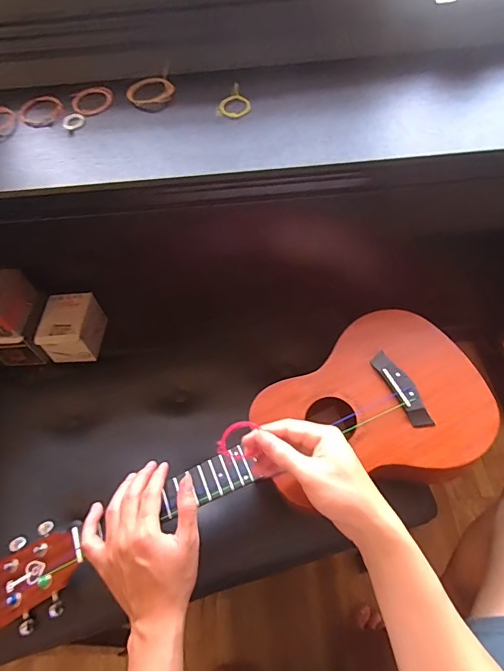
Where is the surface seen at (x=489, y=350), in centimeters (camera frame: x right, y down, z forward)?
(69.7, 4.5, 124.9)

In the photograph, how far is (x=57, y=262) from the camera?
3.868 ft

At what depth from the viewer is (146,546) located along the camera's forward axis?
16.74 inches

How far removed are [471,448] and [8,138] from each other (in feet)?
2.293

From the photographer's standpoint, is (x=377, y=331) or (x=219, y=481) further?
(x=377, y=331)

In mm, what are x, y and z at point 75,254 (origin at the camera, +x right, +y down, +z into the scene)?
(-481, -222, 1189)

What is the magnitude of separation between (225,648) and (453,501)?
1.952 feet

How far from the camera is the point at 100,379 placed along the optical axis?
1.311 metres

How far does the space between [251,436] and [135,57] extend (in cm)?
56.0

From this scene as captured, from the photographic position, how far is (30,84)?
24.56 inches

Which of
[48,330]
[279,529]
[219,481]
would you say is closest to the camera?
[219,481]

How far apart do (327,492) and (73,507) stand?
34.2 centimetres

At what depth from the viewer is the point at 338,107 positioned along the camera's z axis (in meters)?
0.564

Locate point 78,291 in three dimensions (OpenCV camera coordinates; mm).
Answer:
(-494, -128, 1244)

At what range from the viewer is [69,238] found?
1161 millimetres

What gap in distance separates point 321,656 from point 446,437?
0.647 meters

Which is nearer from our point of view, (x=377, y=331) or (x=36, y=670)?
(x=377, y=331)

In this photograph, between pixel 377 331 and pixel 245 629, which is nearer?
pixel 377 331

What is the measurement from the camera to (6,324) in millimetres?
1088

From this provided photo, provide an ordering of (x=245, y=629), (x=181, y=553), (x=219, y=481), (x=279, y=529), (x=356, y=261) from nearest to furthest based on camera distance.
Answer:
1. (x=181, y=553)
2. (x=219, y=481)
3. (x=279, y=529)
4. (x=245, y=629)
5. (x=356, y=261)

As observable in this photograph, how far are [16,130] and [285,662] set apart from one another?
101.8 centimetres

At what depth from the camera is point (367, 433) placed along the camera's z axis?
1.593ft

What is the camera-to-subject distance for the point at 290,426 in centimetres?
41.8
